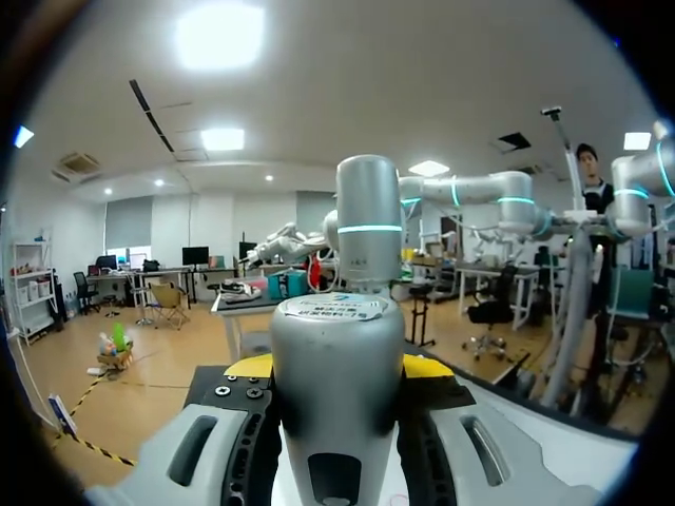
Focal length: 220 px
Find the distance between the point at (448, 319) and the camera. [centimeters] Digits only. 299.2
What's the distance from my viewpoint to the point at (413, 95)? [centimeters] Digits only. 175.8
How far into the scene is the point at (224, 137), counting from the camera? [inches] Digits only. 92.3
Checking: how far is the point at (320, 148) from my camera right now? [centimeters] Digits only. 316.2
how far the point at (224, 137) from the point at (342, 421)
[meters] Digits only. 3.266
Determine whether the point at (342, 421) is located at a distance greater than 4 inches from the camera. no
